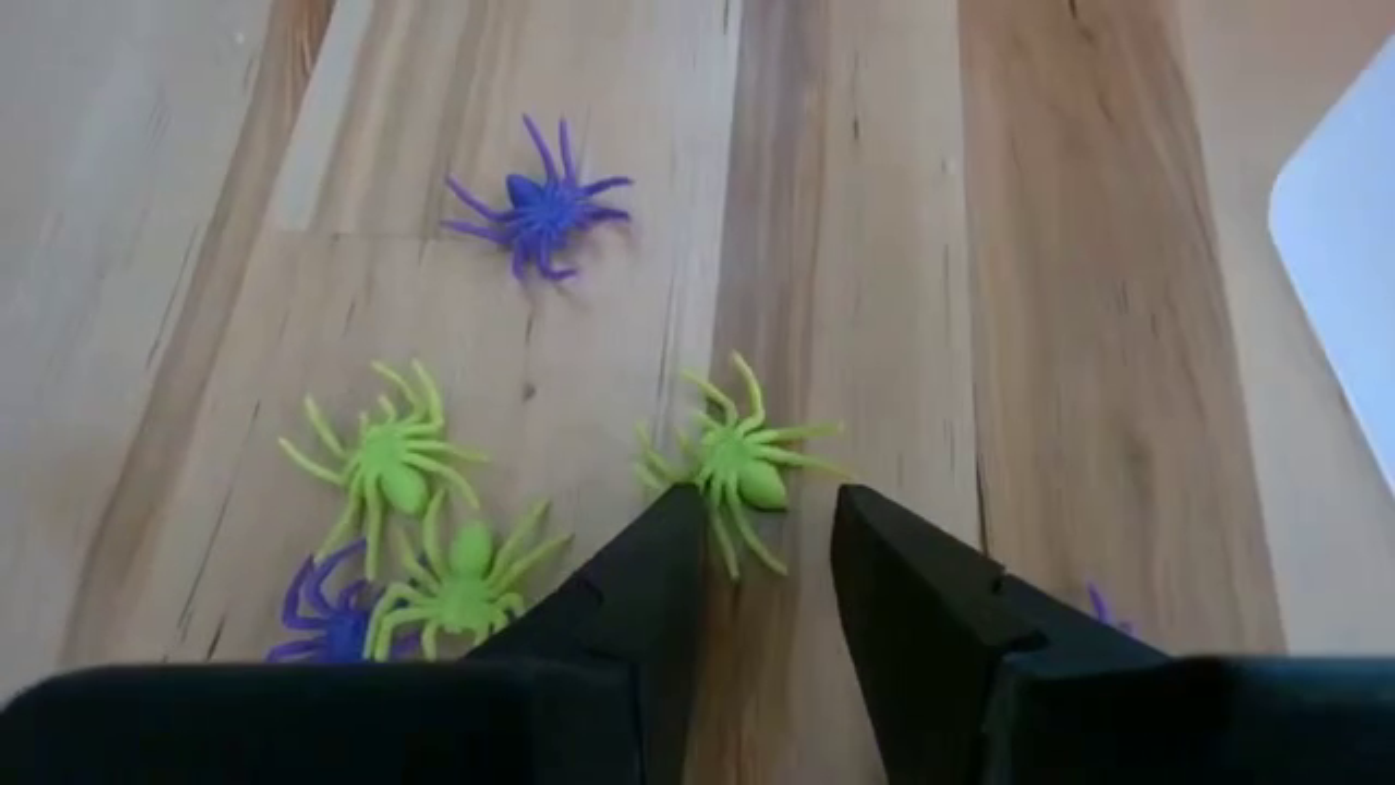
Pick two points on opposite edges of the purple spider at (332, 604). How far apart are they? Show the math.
Physical span: about 1.4 cm
Edge pixels: (285, 595), (371, 612)
Span in pixels = sqrt((371 - 285)^2 + (612 - 595)^2) = 88 px
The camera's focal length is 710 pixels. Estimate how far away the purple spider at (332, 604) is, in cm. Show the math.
Depth = focal length * physical span / span in pixels = 710 * 1.4 / 88 = 11.3 cm
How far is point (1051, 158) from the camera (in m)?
0.130
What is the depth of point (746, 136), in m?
0.134
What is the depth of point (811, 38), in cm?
14.1
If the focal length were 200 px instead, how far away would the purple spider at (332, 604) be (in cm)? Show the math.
Depth = focal length * physical span / span in pixels = 200 * 1.4 / 88 = 3.2 cm
